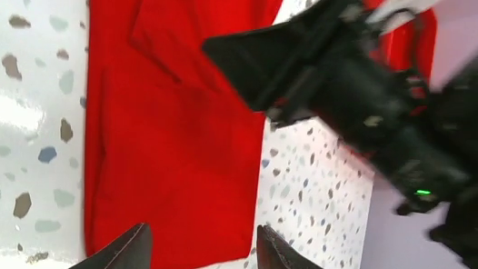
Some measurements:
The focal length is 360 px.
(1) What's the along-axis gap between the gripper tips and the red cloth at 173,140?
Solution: approximately 202 millimeters
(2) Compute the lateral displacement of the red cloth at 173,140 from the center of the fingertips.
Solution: left 43 millimeters
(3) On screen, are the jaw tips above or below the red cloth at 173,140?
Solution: below
